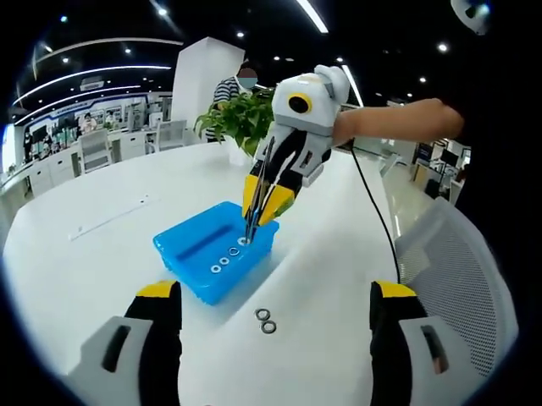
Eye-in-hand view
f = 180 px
Along the camera's viewing axis, point (262, 113) is 0.58 meters out.
Along the camera's viewing axis, point (164, 82) is 3.55 meters out.
Along the camera's viewing axis, point (246, 143) is 0.63 meters out.
Along the camera's viewing axis, point (403, 165) is 4.82 meters out.
Along the camera's viewing axis, point (283, 92) is 0.17 meters out.
